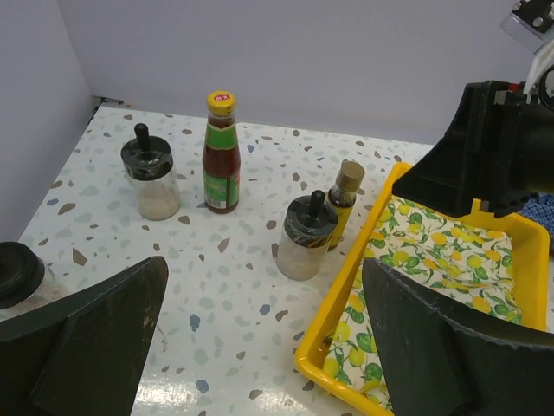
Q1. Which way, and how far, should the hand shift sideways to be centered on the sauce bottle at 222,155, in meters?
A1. left by 0.068 meters

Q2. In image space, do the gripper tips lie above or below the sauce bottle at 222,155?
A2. below

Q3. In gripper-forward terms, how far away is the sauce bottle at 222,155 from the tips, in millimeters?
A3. roughly 261 millimeters

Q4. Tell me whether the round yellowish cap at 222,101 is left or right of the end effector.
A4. left

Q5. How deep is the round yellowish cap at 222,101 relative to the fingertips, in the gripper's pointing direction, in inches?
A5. roughly 10.6 inches

